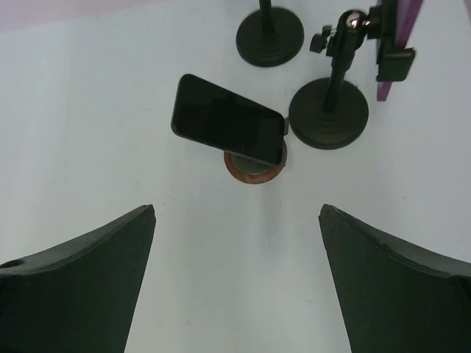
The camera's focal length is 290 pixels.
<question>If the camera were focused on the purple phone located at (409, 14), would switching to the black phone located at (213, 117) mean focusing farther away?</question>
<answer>yes</answer>
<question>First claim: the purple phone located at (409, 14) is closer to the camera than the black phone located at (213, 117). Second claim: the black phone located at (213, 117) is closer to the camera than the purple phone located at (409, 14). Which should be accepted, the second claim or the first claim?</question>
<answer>the first claim</answer>
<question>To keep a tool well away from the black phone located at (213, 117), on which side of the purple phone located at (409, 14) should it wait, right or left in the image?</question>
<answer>right</answer>
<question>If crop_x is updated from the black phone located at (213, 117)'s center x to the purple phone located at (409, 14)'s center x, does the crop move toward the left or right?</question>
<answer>right</answer>
